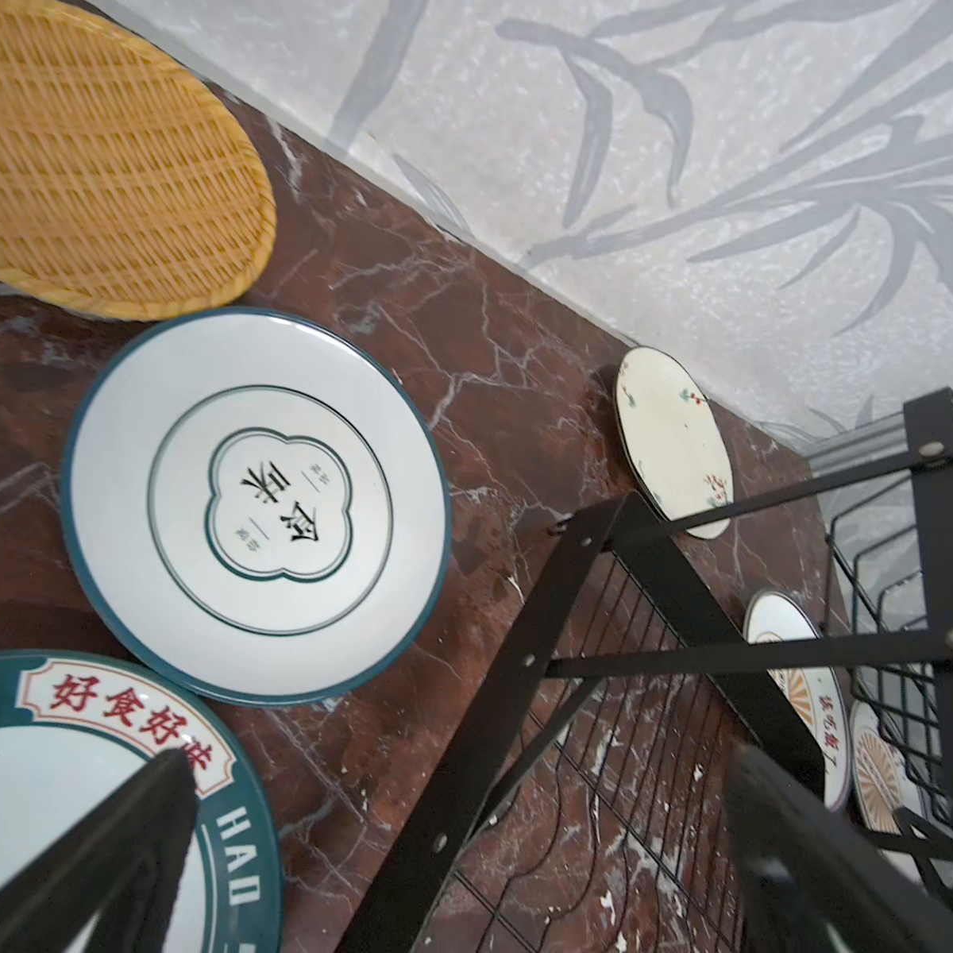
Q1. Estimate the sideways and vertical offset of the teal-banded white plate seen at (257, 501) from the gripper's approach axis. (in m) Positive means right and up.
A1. -0.107, -0.054

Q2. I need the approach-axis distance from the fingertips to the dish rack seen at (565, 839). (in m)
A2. 0.145

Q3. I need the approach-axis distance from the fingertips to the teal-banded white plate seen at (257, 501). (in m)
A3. 0.187

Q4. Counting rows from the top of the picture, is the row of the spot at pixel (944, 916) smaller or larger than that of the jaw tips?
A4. larger

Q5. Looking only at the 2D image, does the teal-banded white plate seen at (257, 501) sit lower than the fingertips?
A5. no

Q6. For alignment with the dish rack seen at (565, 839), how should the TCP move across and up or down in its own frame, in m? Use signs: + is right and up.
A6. 0.069, -0.264

